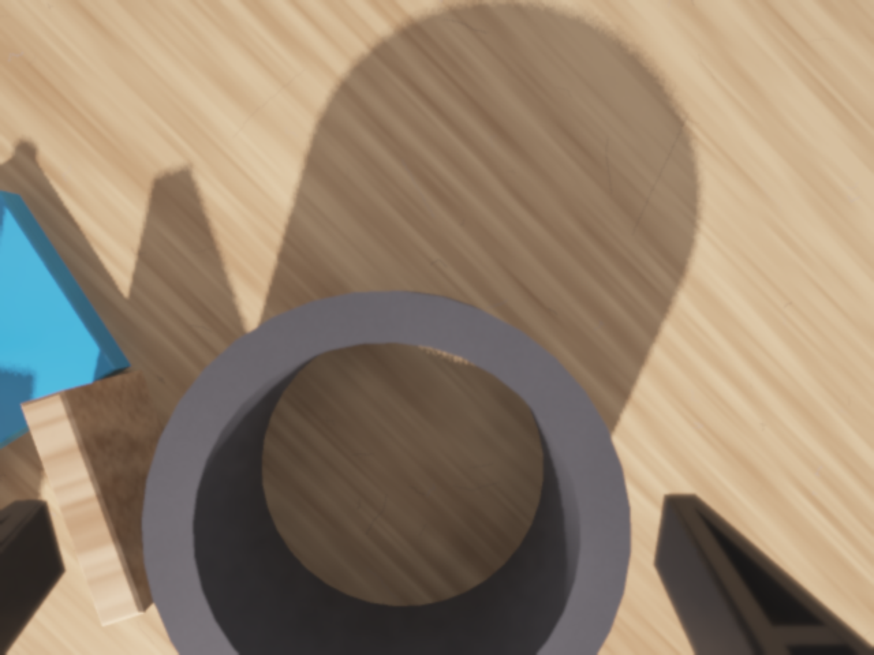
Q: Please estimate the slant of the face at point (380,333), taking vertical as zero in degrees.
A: 90 degrees
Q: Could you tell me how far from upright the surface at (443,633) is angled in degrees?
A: 0 degrees
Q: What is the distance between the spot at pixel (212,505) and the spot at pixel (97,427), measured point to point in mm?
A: 33 mm
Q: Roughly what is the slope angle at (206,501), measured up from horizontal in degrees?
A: 90 degrees
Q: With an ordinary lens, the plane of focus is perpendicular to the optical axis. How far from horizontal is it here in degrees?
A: 3 degrees
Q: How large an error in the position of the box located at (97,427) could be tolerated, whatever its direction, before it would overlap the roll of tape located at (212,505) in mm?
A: 10 mm
